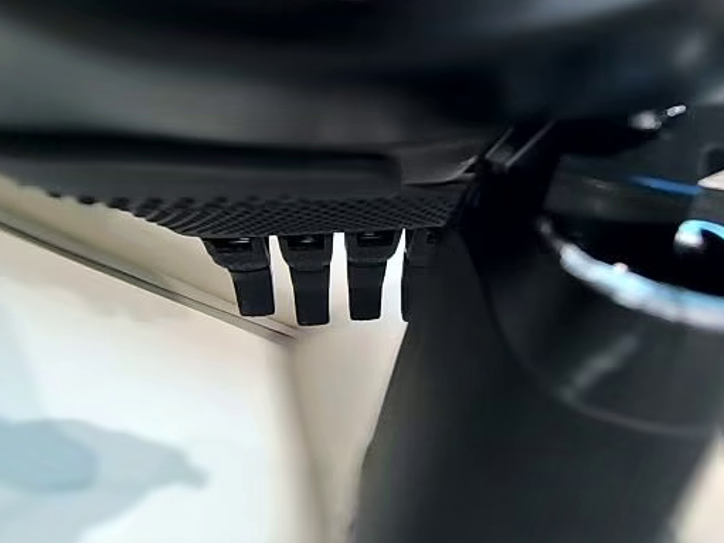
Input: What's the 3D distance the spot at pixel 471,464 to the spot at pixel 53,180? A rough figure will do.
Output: Roughly 73 mm.
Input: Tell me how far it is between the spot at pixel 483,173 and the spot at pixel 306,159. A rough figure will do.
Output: They're about 25 mm apart.
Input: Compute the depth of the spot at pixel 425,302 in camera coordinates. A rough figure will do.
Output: Maybe 68 mm.
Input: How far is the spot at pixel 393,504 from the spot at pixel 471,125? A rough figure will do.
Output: I get 63 mm.
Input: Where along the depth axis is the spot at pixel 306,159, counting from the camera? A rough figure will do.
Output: 60 mm or so.
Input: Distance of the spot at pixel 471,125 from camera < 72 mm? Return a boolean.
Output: true
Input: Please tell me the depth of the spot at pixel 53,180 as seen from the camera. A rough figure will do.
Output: The spot at pixel 53,180 sits about 60 mm away.
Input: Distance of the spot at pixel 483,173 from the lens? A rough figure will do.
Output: The spot at pixel 483,173 sits about 61 mm away.
